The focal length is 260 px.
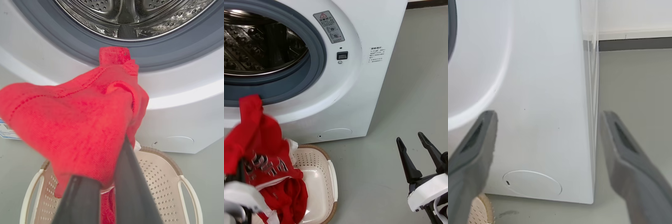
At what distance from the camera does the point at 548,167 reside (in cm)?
44.3

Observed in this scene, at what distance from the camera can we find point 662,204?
73 millimetres

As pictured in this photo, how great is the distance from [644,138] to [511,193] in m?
0.351

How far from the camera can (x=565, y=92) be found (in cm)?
31.5

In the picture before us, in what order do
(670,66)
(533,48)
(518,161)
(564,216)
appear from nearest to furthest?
(533,48)
(518,161)
(564,216)
(670,66)

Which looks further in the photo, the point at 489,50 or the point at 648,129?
the point at 648,129

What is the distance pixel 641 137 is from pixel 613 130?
595 millimetres

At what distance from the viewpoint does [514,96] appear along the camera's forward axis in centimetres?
32.9

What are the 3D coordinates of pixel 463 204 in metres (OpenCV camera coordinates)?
(-0.028, 0.027, 0.075)

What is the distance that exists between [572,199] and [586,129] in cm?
21.5

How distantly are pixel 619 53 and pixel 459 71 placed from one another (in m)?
0.707

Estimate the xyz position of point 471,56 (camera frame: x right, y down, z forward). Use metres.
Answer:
(-0.112, -0.071, 0.317)

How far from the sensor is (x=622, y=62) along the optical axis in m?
0.895

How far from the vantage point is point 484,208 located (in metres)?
0.416

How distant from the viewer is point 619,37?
906 mm

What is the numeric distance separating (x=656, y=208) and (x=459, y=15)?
28.2 centimetres

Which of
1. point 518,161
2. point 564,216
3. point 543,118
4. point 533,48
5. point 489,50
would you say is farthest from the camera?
point 564,216

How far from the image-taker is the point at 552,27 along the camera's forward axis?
0.253 m

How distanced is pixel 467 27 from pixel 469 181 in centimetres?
25.2

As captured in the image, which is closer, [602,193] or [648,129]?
[602,193]

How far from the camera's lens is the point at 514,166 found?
18.02 inches

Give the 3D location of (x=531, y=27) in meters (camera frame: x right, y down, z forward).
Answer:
(-0.029, -0.085, 0.255)

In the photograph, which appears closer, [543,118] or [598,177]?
[543,118]
